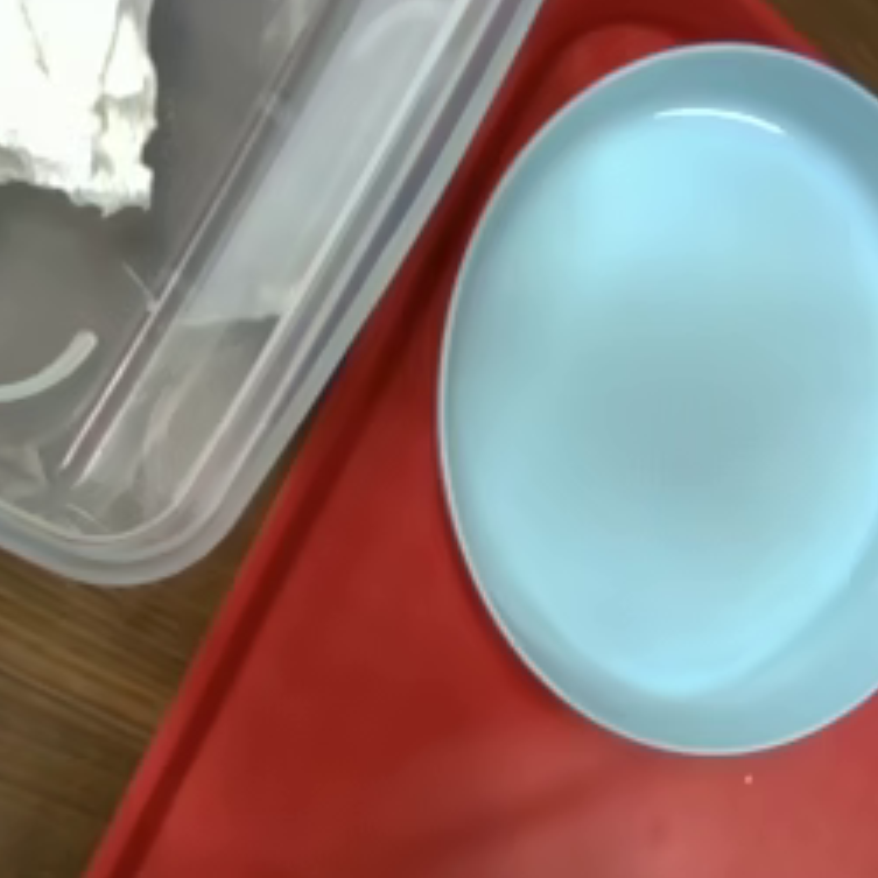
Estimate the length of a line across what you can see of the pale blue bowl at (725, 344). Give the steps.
Actual size ≈ 18.8 cm
Edges: (720, 47), (720, 753)
Size in the image = 753 − 47 = 706 px
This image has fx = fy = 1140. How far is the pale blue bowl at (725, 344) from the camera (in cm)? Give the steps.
Distance = focal length × actual size ÷ size in the image = 1140 × 18.8 ÷ 706 = 30.4 cm
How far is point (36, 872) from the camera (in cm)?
26.4
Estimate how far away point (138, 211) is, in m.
0.25
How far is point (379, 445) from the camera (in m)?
0.28
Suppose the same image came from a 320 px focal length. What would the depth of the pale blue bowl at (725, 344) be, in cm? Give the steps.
Distance = focal length × actual size ÷ size in the image = 320 × 18.8 ÷ 706 = 8.5 cm
